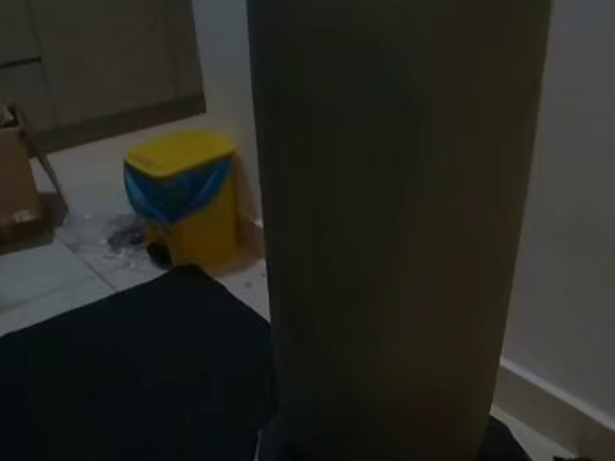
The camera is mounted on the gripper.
Query: Say how far pixel x=237, y=203 is from pixel x=463, y=338. Give it in centimetres.
Result: 157.8 centimeters
Query: At what distance from the camera does pixel x=422, y=54 appear in centimetres?
Result: 6.3 centimeters
Query: Need depth of pixel x=237, y=203 from the camera. Give it in centimetres.
Result: 163.5 centimeters
